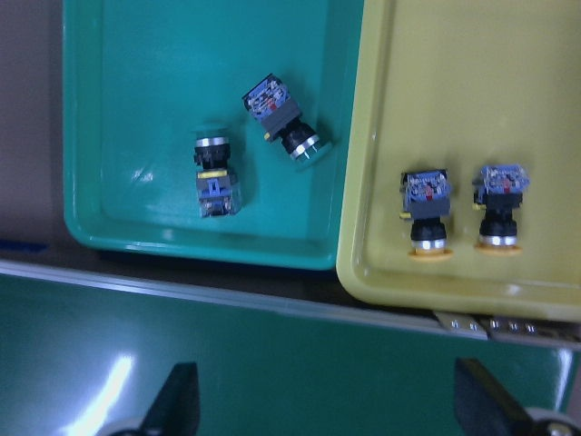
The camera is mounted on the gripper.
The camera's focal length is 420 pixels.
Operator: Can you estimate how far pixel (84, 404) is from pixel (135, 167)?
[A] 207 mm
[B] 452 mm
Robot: [A] 207 mm
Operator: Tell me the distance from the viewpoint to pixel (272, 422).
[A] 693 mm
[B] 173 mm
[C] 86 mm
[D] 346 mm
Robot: [D] 346 mm
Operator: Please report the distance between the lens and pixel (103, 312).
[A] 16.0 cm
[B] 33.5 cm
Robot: [B] 33.5 cm
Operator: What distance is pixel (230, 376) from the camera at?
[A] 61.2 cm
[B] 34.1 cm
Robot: [B] 34.1 cm
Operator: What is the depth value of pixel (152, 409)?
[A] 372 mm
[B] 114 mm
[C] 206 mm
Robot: [B] 114 mm
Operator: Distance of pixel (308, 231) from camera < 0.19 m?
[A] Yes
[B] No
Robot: [B] No
